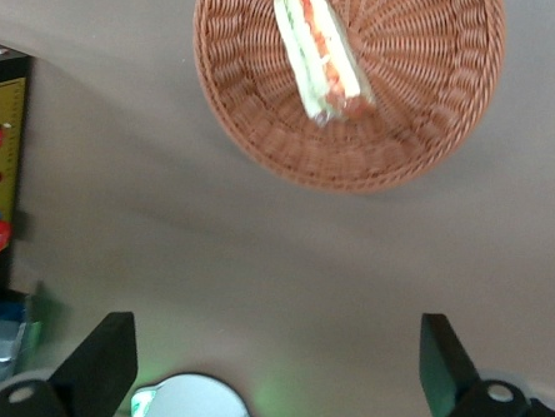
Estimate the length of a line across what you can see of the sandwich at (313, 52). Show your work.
Physical size ≈ 5.4 cm
Opposite edges: (290, 63), (346, 38)
Size in pixels = √((346 - 290)² + (63 - 38)²) = 61 px
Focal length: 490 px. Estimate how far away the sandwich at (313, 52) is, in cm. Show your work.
Depth = focal length · physical size / size in pixels = 490 · 5.4 / 61 = 43.4 cm
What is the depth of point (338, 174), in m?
0.512
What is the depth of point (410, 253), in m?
0.580
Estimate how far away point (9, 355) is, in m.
0.598
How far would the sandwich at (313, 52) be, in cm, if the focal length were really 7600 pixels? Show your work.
Depth = focal length · physical size / size in pixels = 7600 · 5.4 / 61 = 672.8 cm
